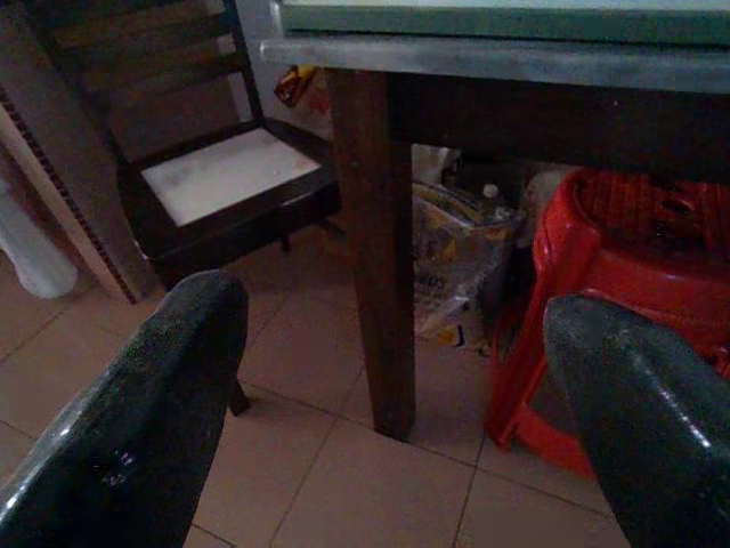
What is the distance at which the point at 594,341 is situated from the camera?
0.269 ft

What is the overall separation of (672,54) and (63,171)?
1.037m

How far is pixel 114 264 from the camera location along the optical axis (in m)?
1.082

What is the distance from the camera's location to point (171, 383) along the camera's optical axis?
6.6cm

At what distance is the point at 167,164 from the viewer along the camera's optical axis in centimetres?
86.8

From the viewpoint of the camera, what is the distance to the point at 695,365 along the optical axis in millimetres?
68

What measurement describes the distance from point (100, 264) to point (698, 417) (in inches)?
48.17

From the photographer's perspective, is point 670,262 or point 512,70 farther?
point 670,262

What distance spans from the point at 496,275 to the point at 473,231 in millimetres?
120

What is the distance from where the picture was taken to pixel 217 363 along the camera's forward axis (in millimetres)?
83

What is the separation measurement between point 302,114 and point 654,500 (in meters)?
1.023

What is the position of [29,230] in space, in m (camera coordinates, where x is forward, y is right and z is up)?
(1.046, -0.761, 0.102)

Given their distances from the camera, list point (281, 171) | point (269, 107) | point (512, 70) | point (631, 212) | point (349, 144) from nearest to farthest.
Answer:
point (512, 70) < point (349, 144) < point (631, 212) < point (281, 171) < point (269, 107)

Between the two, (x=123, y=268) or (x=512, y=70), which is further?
(x=123, y=268)

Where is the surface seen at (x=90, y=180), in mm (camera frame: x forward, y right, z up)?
(988, -589, 201)

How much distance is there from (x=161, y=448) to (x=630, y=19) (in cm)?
35.0

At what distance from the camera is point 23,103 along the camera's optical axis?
2.810ft

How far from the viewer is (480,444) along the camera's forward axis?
2.789 feet

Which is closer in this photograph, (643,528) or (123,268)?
(643,528)

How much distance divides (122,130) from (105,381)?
96.7cm

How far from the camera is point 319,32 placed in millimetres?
381

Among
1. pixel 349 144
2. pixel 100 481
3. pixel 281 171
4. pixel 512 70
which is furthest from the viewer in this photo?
pixel 281 171

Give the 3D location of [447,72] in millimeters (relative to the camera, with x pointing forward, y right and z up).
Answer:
(334, 58, 146)
